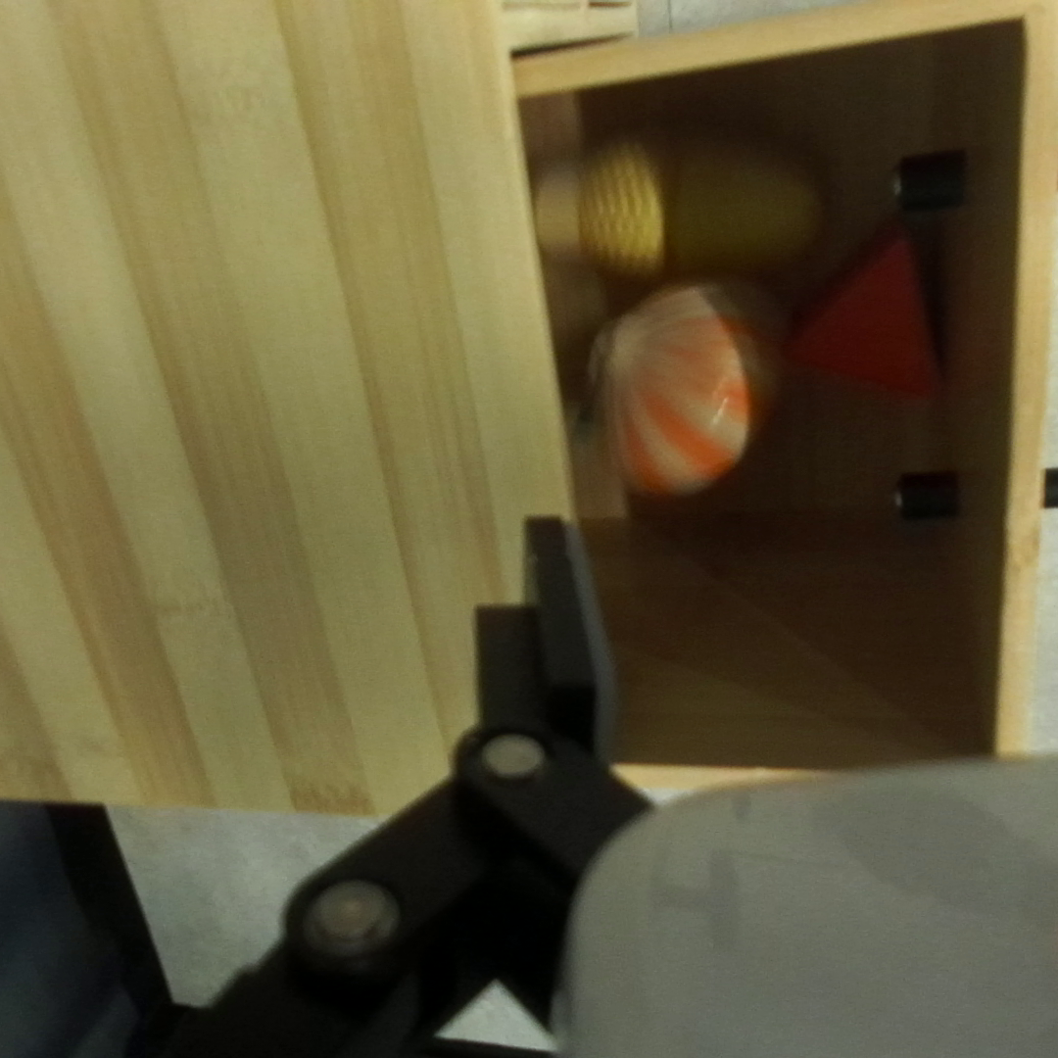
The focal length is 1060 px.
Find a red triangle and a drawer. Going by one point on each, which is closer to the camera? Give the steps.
Red triangle: at (871, 324), depth ≈ 29.1 cm
Drawer: at (1030, 391), depth ≈ 19.0 cm
Depths: 19.0 < 29.1
Closer: drawer
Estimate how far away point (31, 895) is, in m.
0.595
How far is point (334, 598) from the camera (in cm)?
23.1
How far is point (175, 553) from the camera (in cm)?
23.8
